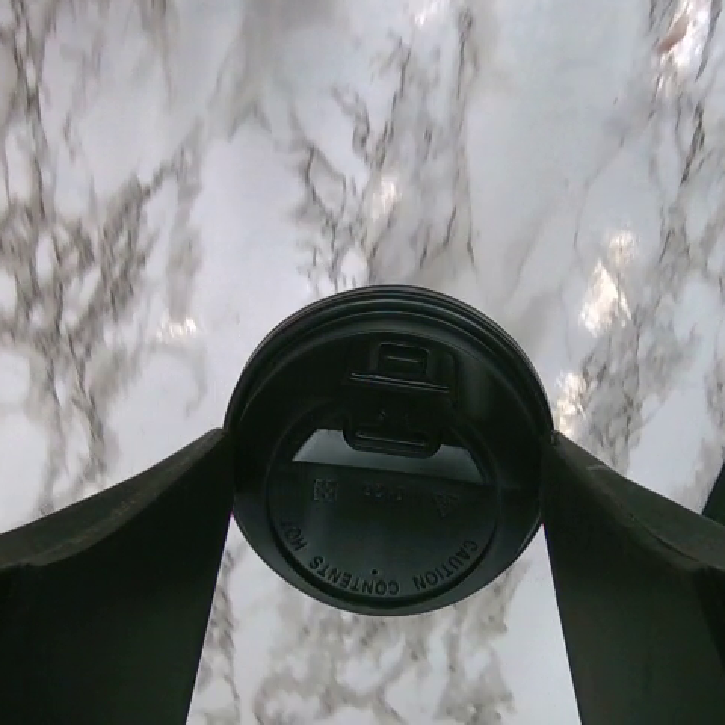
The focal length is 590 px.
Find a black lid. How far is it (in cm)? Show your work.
Position in the image: (387, 419)
Opposite edges: (388, 287), (388, 613)
Apparent size = 613 - 287 = 326 px
Real size: about 8.4 cm
Distance from the camera = focal length * real size / apparent size = 590 * 8.4 / 326 = 15.2 cm
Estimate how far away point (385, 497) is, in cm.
14.6
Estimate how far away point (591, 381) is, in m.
0.274
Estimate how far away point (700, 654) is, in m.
0.065
